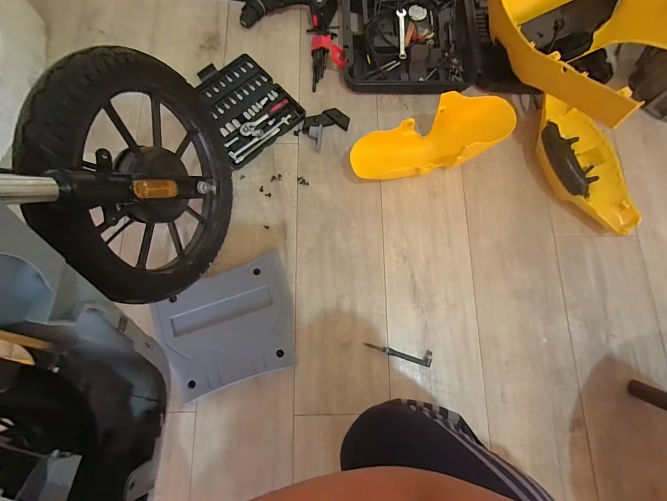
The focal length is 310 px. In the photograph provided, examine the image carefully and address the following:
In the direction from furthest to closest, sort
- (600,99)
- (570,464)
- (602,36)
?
(602,36)
(570,464)
(600,99)

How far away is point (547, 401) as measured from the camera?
0.649 metres

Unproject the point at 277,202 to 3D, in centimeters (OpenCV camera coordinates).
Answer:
(-13.1, -11.4, 73.1)

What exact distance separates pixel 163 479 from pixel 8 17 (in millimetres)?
1088

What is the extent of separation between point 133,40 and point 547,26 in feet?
3.357

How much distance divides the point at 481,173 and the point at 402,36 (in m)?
0.406

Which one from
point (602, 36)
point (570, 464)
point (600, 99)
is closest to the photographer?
point (600, 99)

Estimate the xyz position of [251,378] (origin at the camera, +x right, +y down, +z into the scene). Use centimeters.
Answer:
(-17.0, 26.3, 63.8)

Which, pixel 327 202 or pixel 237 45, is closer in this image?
pixel 327 202

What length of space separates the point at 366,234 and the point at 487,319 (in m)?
0.329

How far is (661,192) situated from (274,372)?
3.352 ft

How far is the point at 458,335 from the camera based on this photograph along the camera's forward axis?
68.0 centimetres

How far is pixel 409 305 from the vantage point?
693 mm

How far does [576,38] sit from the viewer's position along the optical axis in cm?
73.9

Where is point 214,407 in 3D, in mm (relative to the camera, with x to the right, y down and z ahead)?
(-239, 314, 621)

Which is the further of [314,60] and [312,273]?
[314,60]

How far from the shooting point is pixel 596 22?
2.367 ft

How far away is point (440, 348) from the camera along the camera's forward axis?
0.670m

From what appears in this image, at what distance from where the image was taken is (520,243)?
721 mm

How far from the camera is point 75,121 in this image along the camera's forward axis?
0.368 metres

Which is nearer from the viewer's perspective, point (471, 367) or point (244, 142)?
point (471, 367)

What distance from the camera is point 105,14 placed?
83.5 cm

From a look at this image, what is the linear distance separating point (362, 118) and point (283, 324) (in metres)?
0.536
